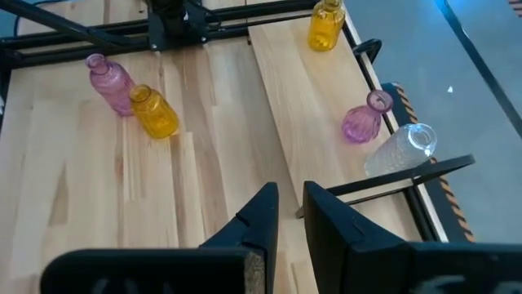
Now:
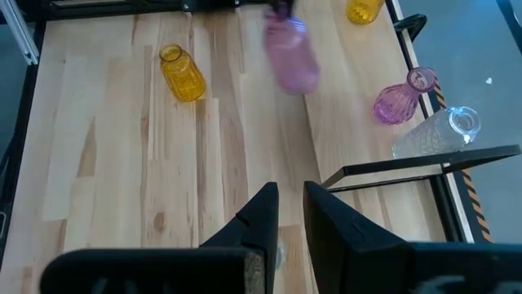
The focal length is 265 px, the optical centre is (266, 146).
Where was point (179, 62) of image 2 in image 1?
[149, 102]
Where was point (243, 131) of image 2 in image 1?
[219, 163]
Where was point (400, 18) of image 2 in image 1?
[357, 43]
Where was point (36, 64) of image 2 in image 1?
[1, 114]
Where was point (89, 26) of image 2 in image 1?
[56, 71]
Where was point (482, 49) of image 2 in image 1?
[440, 61]
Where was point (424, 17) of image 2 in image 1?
[379, 41]
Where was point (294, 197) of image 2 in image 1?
hidden
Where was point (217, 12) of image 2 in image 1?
[185, 49]
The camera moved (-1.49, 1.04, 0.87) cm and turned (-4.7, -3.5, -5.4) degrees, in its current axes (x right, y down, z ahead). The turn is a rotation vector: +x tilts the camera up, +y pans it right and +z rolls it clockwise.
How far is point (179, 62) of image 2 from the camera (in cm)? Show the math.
In image 1: (149, 102)
Lens distortion: small
Without the rotation = (149, 102) rotated by (4.7, 3.5, 5.4) degrees = (171, 71)
Shift in y = 71 − 62 = 9 px, too small to triangulate
Estimated depth ≈ 42.5 cm
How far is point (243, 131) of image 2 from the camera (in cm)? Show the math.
In image 1: (219, 163)
Lens distortion: small
Without the rotation = (219, 163) rotated by (4.7, 3.5, 5.4) degrees = (235, 138)
Shift in x = 235 − 243 = -8 px, too small to triangulate
Estimated depth ≈ 49.0 cm
